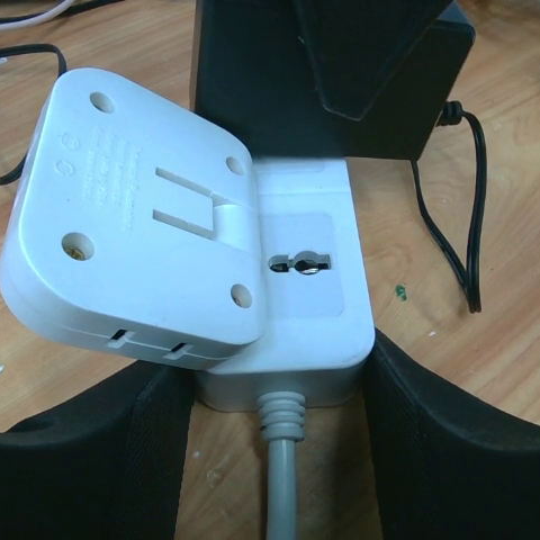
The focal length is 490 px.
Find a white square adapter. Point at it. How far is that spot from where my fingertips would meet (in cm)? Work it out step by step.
Where the fingertips would meet: pixel (284, 335), depth: about 14.9 cm
White square adapter: pixel (183, 261), depth: about 10.2 cm
Forward = object depth - fingertip depth = 10.2 - 14.9 = -4.7 cm
Right of the fingertips: about -2.1 cm
Down from the fingertips: about -2.1 cm
Distance = sqrt(forward^2 + right^2 + down^2) = sqrt((-4.7)^2 + (-2.1)^2 + (-2.1)^2) = 5.6 cm
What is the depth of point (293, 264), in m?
0.131
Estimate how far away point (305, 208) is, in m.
0.141
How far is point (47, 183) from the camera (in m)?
0.091
